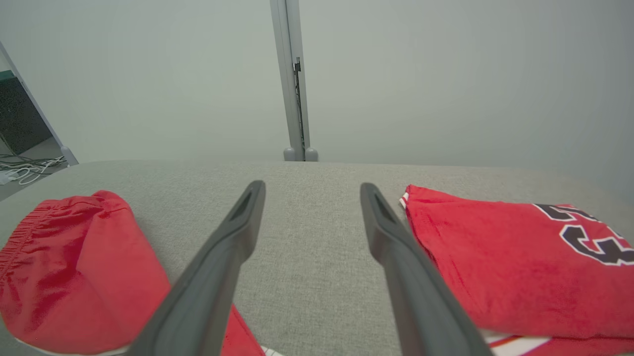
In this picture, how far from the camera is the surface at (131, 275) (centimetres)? It's roughly 19.8 cm from the lens.
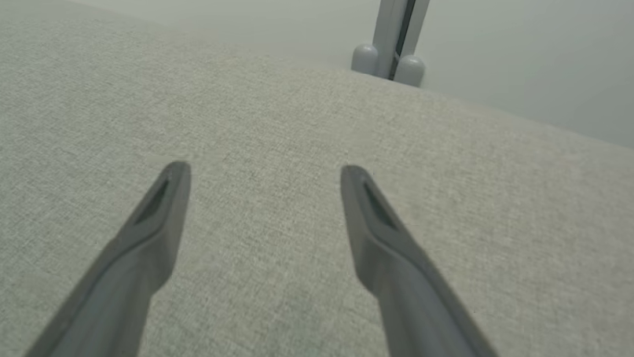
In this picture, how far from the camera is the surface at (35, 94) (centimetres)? It's roughly 23.9 cm from the lens.
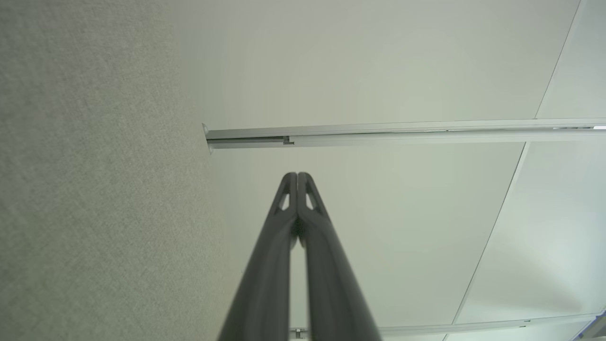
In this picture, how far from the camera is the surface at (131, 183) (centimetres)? It's roughly 20.9 cm from the lens.
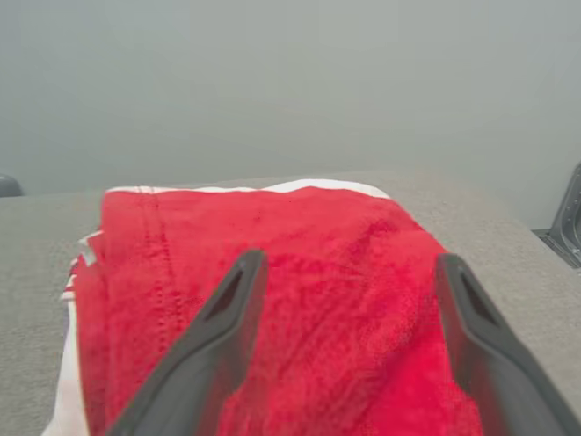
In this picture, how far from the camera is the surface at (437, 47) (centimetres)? It's roughly 61.9 cm from the lens.
